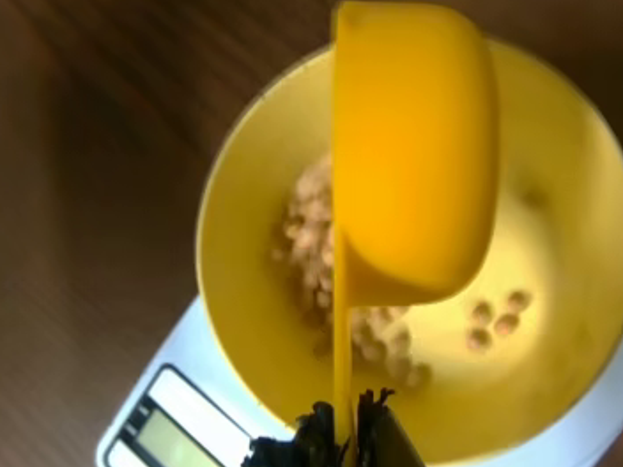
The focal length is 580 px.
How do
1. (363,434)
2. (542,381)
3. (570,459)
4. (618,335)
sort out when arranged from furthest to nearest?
(570,459) > (542,381) > (618,335) > (363,434)

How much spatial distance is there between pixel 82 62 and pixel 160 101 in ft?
0.17

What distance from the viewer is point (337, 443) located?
8.6cm

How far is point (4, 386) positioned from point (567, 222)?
0.849ft

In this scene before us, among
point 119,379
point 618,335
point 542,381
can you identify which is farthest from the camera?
point 119,379

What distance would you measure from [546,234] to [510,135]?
33mm

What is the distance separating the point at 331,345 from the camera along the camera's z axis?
0.19 m

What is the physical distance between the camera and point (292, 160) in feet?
0.62

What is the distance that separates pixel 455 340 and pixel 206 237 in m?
0.09

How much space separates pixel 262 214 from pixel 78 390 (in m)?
0.14

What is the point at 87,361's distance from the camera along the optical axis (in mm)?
266

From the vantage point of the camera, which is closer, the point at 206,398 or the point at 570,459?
the point at 570,459

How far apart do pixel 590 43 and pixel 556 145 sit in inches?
3.77

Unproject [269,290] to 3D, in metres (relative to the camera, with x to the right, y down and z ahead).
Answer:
(-0.013, 0.019, 0.186)

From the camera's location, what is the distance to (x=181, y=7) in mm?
281

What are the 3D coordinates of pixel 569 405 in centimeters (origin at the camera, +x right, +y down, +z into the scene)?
(6.2, 4.1, 13.3)

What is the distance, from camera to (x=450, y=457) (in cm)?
14.2

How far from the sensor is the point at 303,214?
0.20m

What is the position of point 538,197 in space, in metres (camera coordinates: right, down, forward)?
(0.071, -0.011, 0.176)

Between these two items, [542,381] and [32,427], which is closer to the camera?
[542,381]

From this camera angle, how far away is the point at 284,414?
0.512ft

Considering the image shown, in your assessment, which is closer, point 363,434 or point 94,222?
point 363,434

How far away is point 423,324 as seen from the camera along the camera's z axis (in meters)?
0.19
